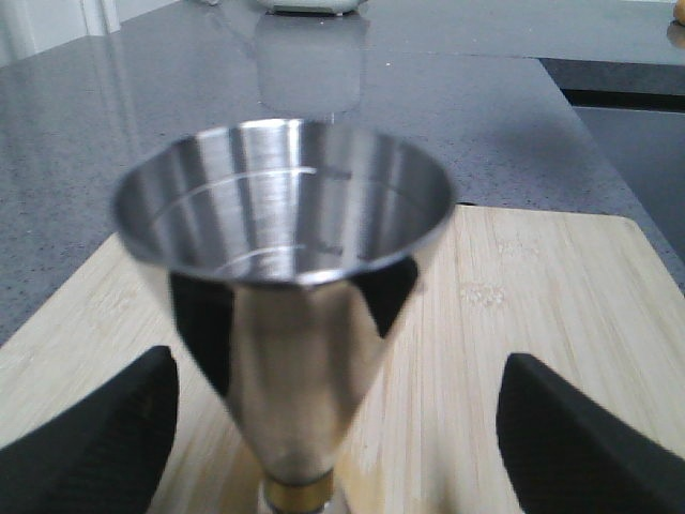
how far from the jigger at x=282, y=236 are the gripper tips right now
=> 3.9 cm from the fingertips.
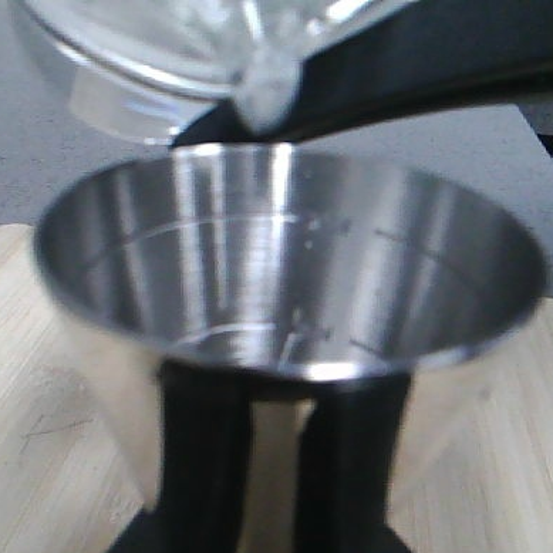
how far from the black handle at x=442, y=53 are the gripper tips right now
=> 7.5 cm from the fingertips.
